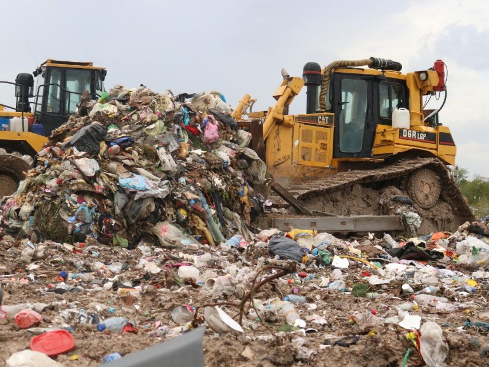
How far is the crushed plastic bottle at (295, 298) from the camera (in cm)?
493.0
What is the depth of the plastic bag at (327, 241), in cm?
764.1
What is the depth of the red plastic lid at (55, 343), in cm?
331.8
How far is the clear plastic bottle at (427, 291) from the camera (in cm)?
534.4
